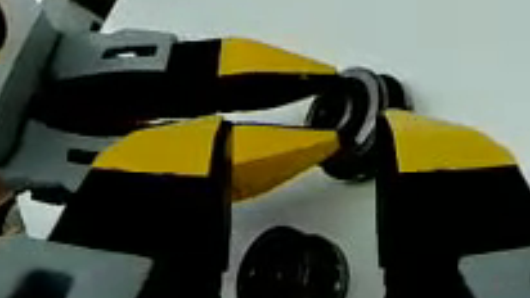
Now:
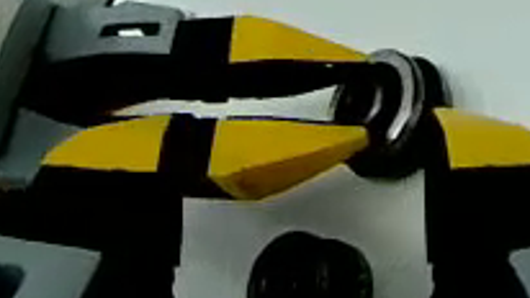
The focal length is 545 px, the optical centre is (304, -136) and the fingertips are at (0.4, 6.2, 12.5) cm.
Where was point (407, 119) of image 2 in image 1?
[372, 126]
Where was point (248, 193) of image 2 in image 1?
[238, 188]
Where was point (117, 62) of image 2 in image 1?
[119, 79]
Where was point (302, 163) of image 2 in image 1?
[283, 164]
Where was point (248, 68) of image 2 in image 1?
[234, 80]
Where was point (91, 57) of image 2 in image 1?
[95, 76]
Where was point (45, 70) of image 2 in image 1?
[52, 87]
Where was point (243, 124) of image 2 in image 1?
[243, 129]
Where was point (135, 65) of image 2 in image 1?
[136, 81]
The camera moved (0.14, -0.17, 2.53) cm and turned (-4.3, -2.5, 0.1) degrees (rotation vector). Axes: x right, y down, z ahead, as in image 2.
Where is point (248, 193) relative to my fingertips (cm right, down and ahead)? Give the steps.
Match in image 1: (238, 188)
Lens distortion: large, but it mostly cancels out here
Corrected for the turn = (238, 188) rotated by (4.3, 2.5, -0.1) degrees = (265, 134)
Shift in y = 134 - 193 = -59 px
Pixels from centre = 134 - (-136) = 270 px
Depth = (focal length * move down - pixels from centre * move ahead) / shift = (545 * (-0.17) - 270 * 2.53) / (-59) = (-92.65 - 683.1) / (-59) = -775.75 / (-59) = 13.1 cm
Right of the camera ~ -1.6 cm
Down from the camera ~ 9.1 cm
From the fingertips = (right, down, depth) - fingertips = (-1.6, 9.1, 13.1) - (0.4, 6.2, 12.5) = (-2.0, 2.9, 0.6) cm
Between the fingers? no
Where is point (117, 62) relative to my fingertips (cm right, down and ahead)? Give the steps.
Match in image 1: (119, 79)
Lens distortion: too large to triangulate
Estimated depth ~ 18.2 cm
Right of the camera ~ -6.9 cm
Down from the camera ~ 7.3 cm
From the fingertips = (right, down, depth) - fingertips = (-6.9, 7.3, 18.2) - (0.4, 6.2, 12.5) = (-7.3, 1.1, 5.7) cm
Between the fingers? no
